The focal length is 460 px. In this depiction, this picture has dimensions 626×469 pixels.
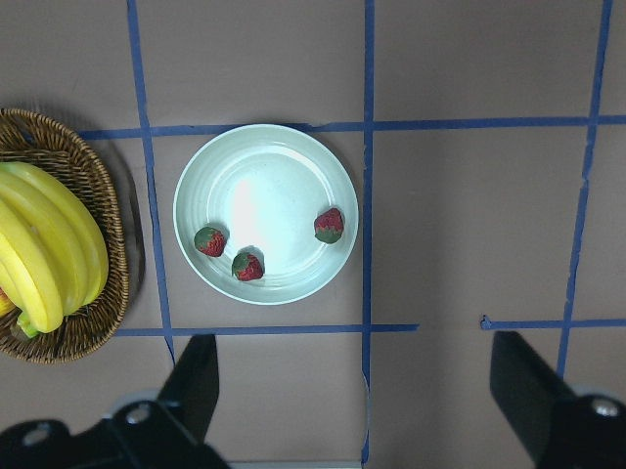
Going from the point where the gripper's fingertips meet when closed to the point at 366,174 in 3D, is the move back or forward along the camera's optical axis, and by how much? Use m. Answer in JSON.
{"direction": "forward", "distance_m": 0.339}

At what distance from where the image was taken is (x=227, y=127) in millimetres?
485

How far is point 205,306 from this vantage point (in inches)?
21.24

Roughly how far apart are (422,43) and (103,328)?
46.1cm

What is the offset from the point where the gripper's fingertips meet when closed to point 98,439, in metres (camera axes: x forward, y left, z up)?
(-0.063, 0.059, -0.005)

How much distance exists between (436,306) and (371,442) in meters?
0.203

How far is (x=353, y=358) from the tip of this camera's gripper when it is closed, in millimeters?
415

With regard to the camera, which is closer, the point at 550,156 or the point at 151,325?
the point at 550,156

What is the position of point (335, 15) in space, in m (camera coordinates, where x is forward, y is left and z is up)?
(0.457, -0.015, 0.218)

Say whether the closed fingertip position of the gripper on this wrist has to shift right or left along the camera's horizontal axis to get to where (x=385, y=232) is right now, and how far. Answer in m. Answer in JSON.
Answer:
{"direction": "right", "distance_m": 0.062}

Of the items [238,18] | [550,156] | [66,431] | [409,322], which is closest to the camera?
[66,431]

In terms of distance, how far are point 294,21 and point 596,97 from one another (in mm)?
323

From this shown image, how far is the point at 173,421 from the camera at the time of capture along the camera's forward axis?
100 mm

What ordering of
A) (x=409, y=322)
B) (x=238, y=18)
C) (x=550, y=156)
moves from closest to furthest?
(x=238, y=18) → (x=550, y=156) → (x=409, y=322)

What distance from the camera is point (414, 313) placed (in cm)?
54.1

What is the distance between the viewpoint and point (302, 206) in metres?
0.500

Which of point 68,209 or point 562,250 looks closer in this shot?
point 68,209

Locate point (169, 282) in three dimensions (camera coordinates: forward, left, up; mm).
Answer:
(532, 175, -58)

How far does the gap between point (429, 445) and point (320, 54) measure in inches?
19.46

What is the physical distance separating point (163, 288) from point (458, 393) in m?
0.381

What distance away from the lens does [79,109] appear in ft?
1.577

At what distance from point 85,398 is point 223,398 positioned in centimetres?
17.3

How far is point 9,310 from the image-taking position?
0.480 m

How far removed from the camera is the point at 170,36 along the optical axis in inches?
18.20

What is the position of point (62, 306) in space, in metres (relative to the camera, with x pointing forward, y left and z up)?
(0.438, 0.248, -0.070)

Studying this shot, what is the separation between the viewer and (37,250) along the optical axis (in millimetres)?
412

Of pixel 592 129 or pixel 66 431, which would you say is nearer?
pixel 66 431
